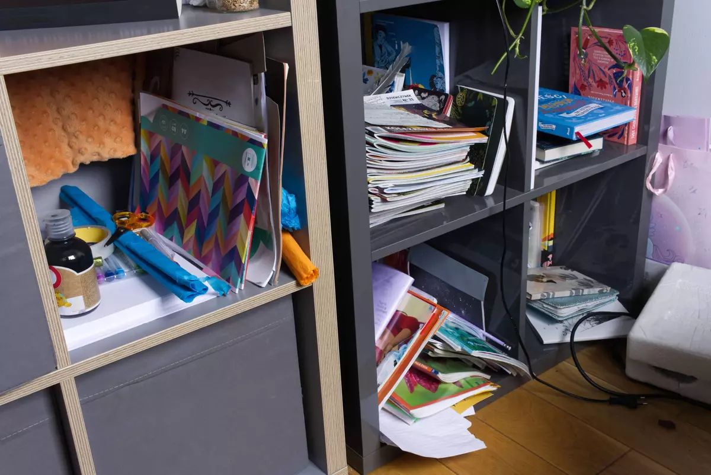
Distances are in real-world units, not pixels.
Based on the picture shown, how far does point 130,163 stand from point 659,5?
100cm

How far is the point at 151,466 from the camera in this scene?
94 centimetres

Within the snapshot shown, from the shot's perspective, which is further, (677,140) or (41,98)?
(677,140)

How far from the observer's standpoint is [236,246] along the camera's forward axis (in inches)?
37.4

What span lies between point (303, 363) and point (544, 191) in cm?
54

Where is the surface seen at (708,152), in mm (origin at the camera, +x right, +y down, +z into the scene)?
(726, -174, 1395)

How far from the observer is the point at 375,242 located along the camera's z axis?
1.07m

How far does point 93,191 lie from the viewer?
1.14m

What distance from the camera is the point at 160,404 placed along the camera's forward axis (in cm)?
92

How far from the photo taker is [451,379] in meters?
1.29

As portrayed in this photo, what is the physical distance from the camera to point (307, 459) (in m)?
1.14

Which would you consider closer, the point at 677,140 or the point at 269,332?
the point at 269,332

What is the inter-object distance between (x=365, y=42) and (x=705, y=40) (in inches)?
26.4

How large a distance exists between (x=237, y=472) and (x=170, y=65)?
0.64 metres

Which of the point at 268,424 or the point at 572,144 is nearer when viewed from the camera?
the point at 268,424

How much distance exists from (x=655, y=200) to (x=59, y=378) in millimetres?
1246

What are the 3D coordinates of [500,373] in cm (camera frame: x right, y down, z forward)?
(29, 27, 136)

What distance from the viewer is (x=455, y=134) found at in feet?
3.78

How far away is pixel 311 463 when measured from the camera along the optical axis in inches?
45.0

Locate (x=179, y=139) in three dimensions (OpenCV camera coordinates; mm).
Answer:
(-266, -148, 1029)

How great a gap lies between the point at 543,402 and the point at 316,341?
1.78 feet
